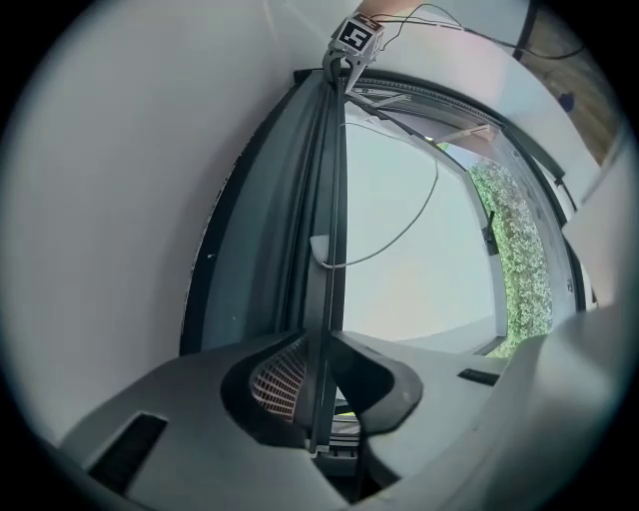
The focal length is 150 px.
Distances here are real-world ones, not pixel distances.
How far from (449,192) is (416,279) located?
0.446m

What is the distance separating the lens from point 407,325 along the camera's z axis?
0.258m

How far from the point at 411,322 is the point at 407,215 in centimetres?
25.2

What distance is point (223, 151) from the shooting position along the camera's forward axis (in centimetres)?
18.1

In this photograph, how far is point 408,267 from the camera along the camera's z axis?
29.5 cm

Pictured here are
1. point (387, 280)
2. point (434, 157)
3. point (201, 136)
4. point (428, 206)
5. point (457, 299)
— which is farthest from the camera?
point (434, 157)

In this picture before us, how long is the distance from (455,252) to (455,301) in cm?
14.9

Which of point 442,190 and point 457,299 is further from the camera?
point 442,190

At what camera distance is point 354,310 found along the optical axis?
0.241 metres

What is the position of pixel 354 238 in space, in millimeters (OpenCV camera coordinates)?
(66, -31, 280)

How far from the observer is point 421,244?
326 millimetres

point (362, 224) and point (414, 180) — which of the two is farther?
point (414, 180)

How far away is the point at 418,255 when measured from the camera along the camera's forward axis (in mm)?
312

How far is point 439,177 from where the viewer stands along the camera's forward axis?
1.518 feet

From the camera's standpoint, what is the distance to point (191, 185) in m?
0.144

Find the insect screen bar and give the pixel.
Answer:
[328, 190]

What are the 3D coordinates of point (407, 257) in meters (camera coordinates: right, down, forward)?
(0.192, 0.008, 0.302)

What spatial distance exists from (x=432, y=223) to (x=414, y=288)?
213 mm
